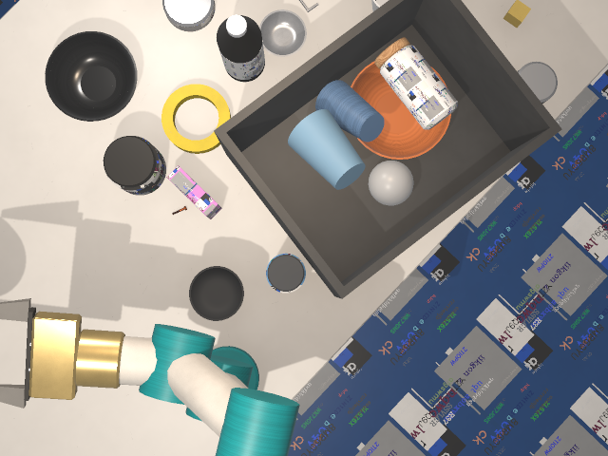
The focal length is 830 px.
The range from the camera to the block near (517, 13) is 1.4 metres.
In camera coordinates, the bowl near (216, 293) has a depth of 1.4 metres.
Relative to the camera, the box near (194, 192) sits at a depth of 1.3 metres.
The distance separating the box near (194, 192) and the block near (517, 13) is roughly 0.6 metres.
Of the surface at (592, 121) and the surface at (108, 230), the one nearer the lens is the surface at (108, 230).
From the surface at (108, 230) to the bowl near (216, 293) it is 0.2 metres.
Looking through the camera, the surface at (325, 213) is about 1.4 metres away.
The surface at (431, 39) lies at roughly 1.4 metres from the camera.
